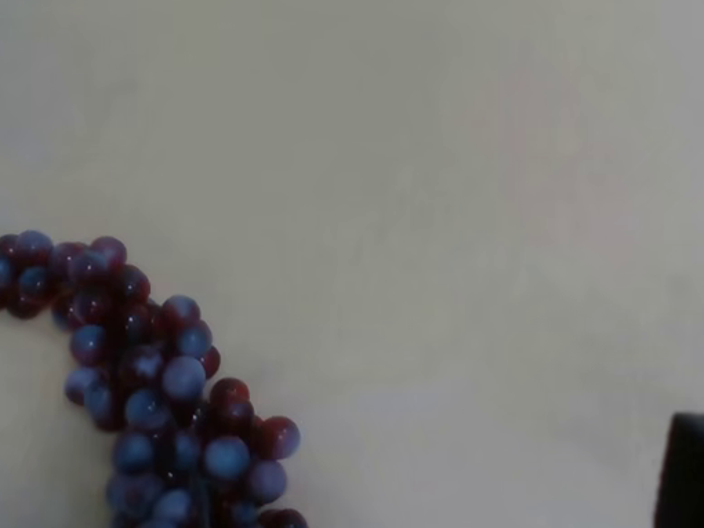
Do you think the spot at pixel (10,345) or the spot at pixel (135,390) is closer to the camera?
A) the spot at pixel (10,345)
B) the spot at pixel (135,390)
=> B)
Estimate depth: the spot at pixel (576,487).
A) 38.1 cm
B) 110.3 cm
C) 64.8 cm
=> A)
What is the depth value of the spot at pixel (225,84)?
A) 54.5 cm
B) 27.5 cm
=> A)
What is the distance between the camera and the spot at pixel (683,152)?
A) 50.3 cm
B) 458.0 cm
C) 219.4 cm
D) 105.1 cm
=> A)
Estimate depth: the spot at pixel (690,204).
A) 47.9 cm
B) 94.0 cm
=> A)
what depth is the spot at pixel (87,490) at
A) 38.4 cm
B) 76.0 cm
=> A)
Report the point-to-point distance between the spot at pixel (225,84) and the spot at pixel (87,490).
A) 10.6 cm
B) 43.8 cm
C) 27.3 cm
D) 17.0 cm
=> C)
